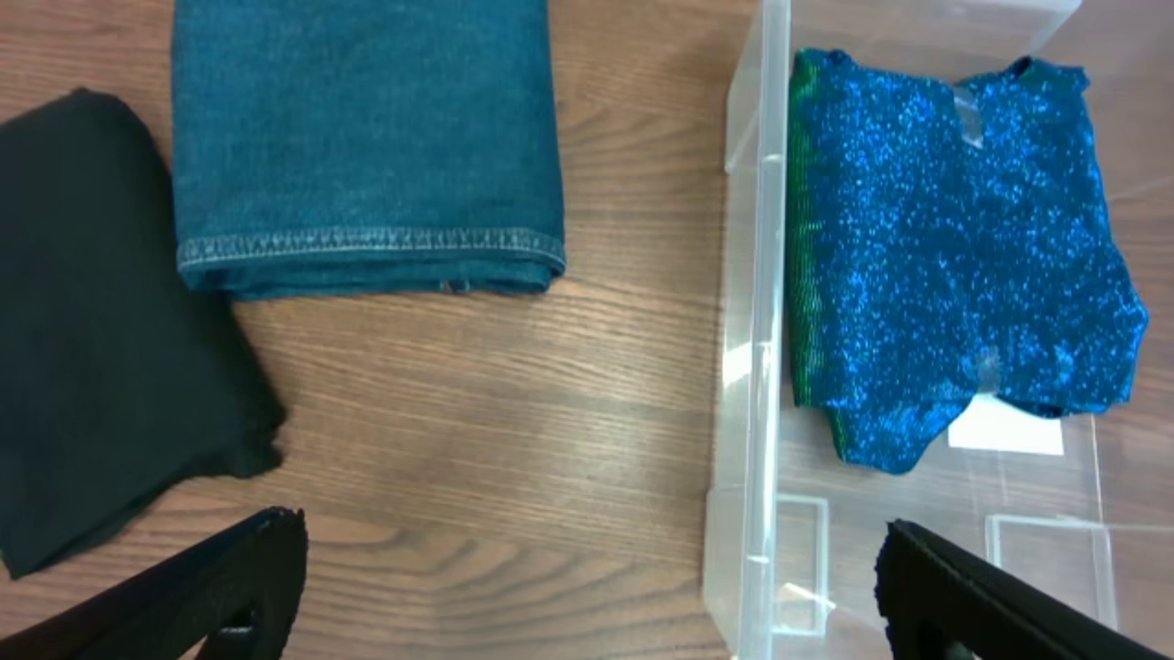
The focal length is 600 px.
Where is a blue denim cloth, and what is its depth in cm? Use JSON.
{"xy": [369, 176], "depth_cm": 31.6}
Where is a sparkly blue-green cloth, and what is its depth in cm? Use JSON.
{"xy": [963, 296], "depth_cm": 33.7}
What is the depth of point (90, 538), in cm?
30.4
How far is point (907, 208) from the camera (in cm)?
34.5
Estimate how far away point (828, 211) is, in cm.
34.5
